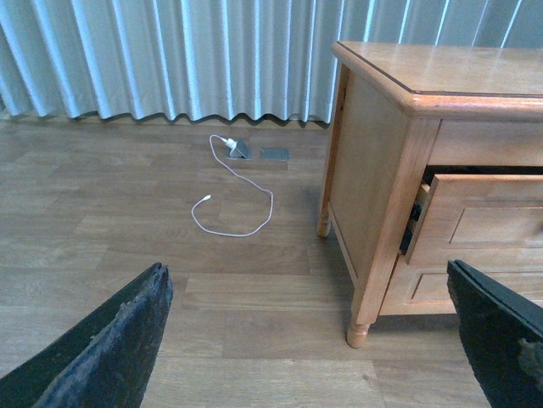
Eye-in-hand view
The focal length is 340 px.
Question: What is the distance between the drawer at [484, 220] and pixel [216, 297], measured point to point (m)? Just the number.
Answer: 0.576

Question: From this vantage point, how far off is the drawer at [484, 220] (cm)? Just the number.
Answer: 50.3

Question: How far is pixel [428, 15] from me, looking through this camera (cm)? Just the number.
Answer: 151.5

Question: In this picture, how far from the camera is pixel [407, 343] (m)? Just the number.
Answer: 0.706

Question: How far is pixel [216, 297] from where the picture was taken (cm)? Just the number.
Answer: 80.8

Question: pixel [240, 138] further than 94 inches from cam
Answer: No.

